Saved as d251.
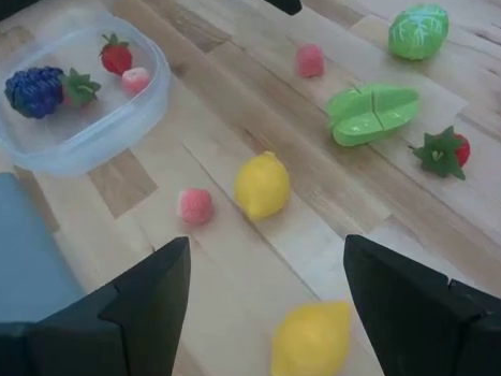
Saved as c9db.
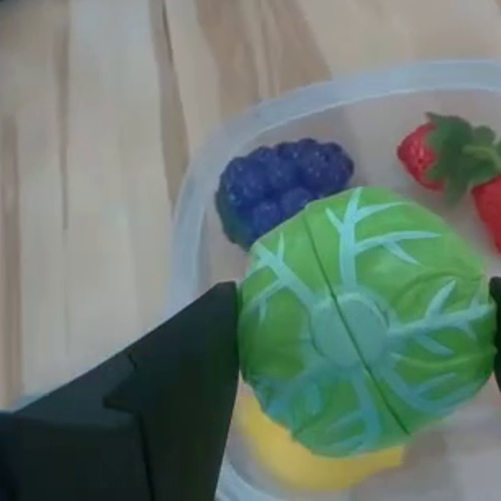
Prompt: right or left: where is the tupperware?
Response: right

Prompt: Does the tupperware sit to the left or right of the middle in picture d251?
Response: left

